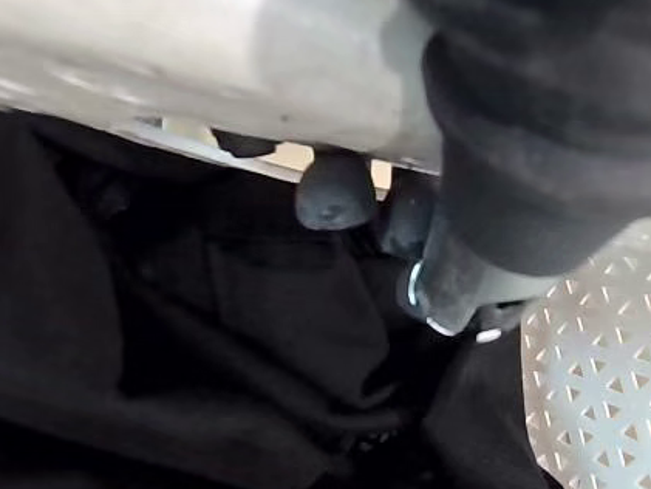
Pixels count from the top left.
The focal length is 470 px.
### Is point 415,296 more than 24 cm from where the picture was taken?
no

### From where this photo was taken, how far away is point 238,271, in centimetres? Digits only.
15.0

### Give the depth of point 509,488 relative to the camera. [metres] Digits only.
0.154

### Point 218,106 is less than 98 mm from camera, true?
yes

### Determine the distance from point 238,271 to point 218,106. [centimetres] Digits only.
8.0

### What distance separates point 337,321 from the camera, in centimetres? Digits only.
15.5

